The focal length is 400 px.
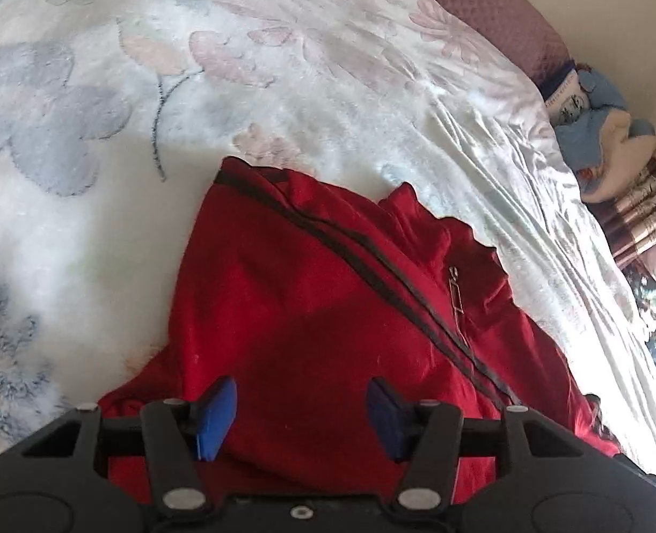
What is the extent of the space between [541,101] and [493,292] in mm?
1437

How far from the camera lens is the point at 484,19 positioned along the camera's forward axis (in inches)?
54.07

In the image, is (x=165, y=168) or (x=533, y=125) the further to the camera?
(x=533, y=125)

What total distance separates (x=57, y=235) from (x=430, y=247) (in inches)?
11.25

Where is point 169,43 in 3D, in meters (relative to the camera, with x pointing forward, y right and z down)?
(0.317, -0.148, -0.218)

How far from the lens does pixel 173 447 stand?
0.236 feet

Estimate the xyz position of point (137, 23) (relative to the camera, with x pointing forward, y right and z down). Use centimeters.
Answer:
(30.1, -17.9, -24.0)

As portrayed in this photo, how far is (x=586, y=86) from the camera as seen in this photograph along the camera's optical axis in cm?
142.6

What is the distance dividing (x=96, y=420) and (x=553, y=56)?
2105mm

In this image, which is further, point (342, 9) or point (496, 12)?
point (496, 12)

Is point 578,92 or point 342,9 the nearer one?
point 342,9

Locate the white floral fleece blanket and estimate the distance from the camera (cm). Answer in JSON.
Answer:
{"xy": [23, 125], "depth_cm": 17.5}

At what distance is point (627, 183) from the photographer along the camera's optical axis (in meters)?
1.370

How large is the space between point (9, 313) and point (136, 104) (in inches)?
7.44

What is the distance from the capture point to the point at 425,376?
0.227m

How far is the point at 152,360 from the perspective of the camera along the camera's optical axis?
154 millimetres

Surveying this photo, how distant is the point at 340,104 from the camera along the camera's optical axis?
0.448 meters

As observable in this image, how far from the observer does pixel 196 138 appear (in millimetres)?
268
